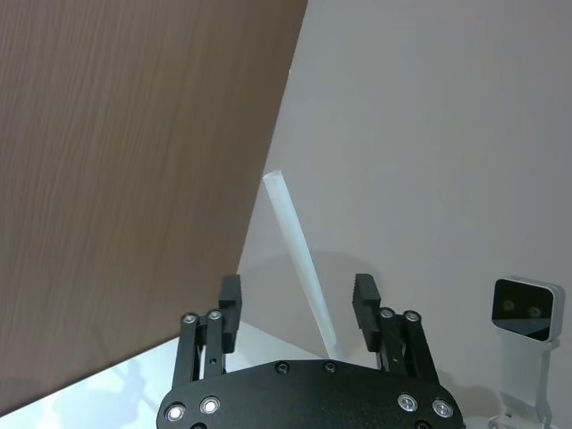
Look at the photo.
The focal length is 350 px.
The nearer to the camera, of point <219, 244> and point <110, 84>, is point <110, 84>.
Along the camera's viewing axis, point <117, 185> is 18.6 inches out.
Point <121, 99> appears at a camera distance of 17.3 inches.
